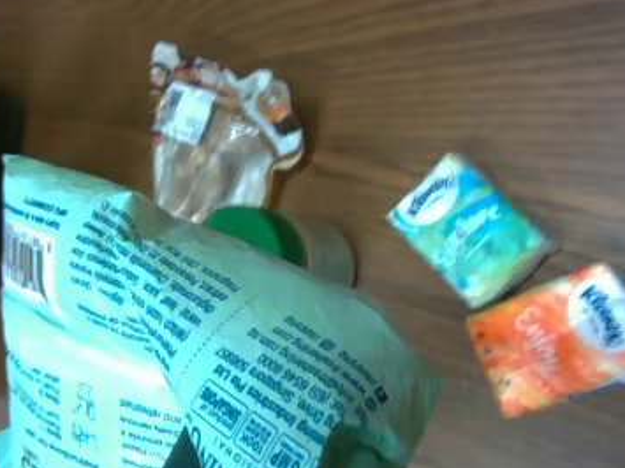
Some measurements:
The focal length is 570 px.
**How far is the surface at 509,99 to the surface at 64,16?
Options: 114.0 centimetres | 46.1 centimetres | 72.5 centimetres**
46.1 centimetres

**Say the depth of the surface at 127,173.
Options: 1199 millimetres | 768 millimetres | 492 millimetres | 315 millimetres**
492 millimetres

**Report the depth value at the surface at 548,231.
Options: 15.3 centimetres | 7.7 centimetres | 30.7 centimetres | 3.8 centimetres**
30.7 centimetres

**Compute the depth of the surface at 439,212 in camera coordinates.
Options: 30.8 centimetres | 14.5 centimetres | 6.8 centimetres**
30.8 centimetres

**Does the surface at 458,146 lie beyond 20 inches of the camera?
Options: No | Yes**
No

